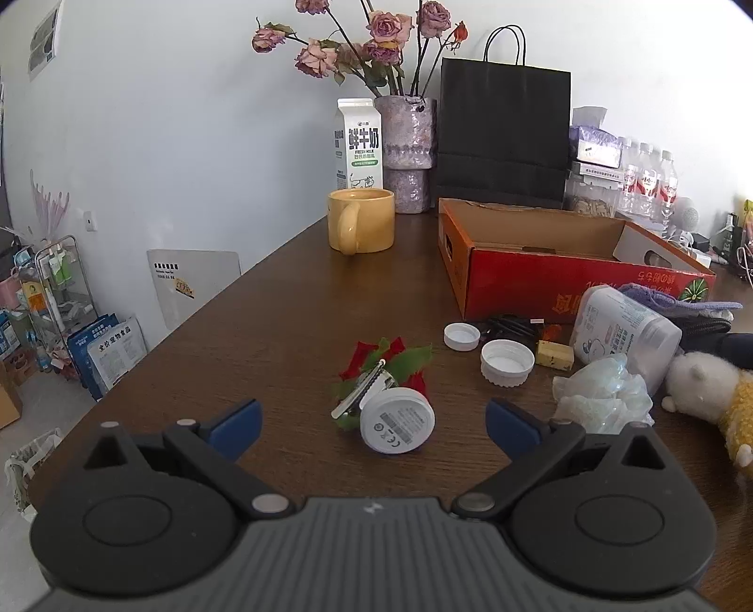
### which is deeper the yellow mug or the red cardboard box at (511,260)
the yellow mug

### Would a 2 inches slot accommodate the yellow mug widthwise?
no

